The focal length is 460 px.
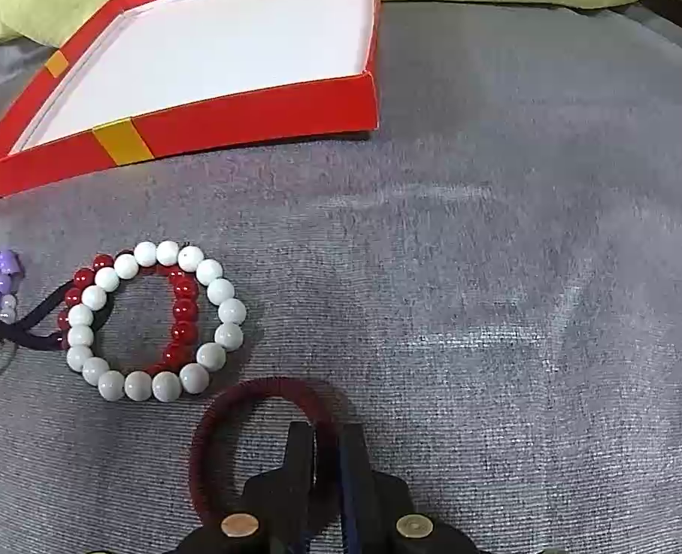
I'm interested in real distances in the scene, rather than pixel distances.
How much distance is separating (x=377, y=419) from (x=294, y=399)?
1.02 inches

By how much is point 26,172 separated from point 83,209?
0.209ft

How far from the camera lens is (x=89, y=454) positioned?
0.433 feet

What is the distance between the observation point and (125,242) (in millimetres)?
190

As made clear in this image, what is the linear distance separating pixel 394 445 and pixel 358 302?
5.1cm

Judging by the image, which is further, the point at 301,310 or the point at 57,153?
the point at 57,153

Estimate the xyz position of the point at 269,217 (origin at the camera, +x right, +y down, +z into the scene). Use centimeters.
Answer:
(-2.9, -2.5, 18.9)

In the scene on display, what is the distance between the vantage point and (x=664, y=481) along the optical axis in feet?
0.368

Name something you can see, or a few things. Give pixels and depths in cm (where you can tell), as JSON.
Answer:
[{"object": "shallow red box", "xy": [253, 116], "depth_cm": 20.3}, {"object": "thread-wrapped bangle", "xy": [237, 410]}, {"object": "grey cloth", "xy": [538, 311], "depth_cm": 15.2}, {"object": "white bead bracelet", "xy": [155, 322]}]

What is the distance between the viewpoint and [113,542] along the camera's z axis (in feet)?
0.375

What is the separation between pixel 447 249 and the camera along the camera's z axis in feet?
0.562

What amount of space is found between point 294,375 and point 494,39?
0.302 m

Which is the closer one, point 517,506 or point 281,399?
point 517,506

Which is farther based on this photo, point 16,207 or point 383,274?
point 16,207

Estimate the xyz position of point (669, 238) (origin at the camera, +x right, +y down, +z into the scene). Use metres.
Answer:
(0.148, -0.020, 0.170)

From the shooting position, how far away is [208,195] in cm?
20.3

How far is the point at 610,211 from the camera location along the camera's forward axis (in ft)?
0.593

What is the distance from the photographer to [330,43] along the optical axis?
27.1 cm
